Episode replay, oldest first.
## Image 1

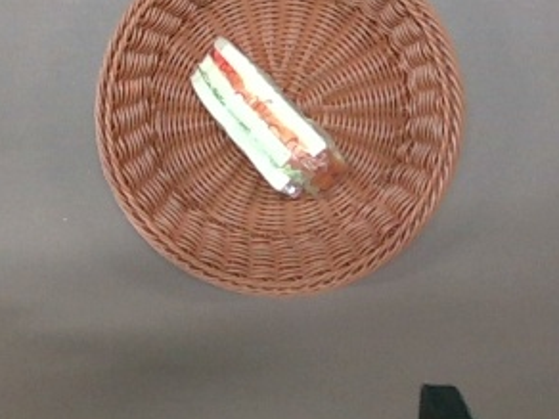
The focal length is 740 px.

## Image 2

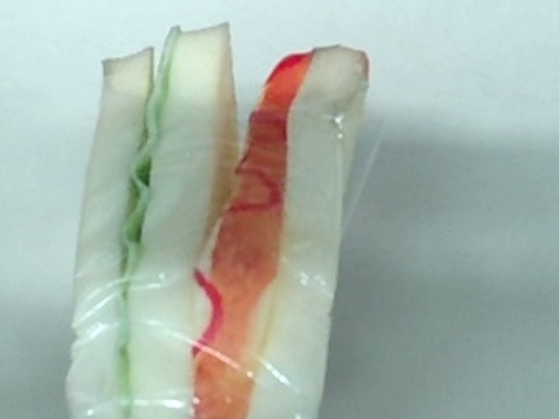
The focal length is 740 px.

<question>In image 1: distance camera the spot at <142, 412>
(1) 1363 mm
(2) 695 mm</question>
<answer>(2)</answer>
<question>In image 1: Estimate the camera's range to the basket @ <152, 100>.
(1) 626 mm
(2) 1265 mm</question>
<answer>(1)</answer>
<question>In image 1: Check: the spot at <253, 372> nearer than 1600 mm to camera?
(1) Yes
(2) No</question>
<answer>(1)</answer>
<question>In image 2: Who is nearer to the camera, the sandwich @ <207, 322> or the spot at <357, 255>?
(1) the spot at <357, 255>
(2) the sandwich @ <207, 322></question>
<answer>(2)</answer>
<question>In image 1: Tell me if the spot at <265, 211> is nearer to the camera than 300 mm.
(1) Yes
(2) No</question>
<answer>(2)</answer>
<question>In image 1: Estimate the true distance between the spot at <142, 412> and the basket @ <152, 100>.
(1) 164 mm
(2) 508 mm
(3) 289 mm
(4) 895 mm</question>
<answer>(3)</answer>
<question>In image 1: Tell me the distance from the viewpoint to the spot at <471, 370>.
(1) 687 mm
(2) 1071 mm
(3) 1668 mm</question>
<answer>(1)</answer>
